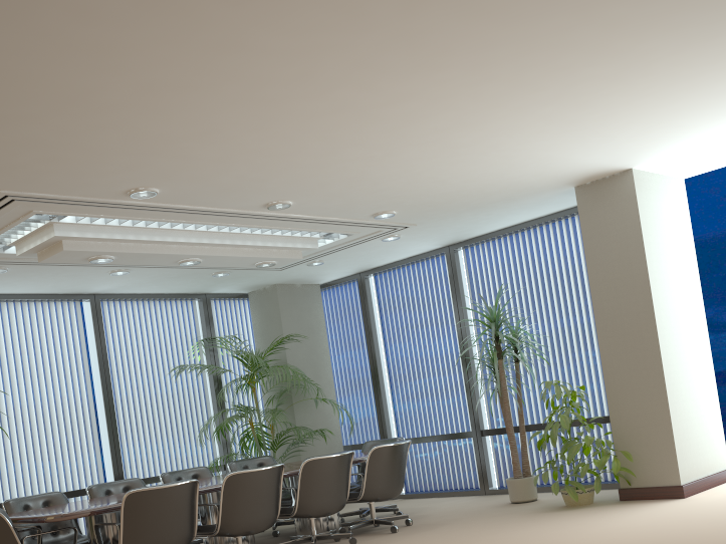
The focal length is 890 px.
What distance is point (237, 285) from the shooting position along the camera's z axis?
11447 mm

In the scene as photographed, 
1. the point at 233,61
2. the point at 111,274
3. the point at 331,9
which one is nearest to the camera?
the point at 331,9

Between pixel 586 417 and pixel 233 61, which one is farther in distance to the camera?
pixel 586 417

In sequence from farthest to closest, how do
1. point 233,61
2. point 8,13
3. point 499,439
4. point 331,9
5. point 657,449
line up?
point 499,439
point 657,449
point 233,61
point 331,9
point 8,13

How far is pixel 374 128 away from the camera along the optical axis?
611cm

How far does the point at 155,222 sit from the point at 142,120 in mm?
2636

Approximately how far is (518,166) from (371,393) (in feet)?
16.7

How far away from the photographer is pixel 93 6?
394 centimetres

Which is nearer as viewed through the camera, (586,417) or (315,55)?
(315,55)

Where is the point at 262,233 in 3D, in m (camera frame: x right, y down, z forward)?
(-0.98, -0.37, 8.73)

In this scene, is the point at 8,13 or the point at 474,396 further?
the point at 474,396

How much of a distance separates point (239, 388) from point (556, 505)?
4.50 meters

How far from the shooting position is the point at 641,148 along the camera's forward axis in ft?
25.1

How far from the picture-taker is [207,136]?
5.75 m

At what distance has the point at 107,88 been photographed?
15.8 ft

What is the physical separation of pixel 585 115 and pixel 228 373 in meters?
6.74

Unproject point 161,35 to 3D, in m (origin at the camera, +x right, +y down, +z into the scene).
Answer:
(-0.94, -1.09, 4.30)

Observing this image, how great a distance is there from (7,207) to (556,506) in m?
5.63

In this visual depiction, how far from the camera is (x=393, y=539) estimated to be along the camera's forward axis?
25.6 feet

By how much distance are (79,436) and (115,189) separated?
4599 mm

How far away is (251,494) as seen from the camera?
704cm

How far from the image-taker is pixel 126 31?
13.8 feet

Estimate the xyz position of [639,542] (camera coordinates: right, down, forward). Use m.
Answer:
(1.93, 1.88, 6.02)
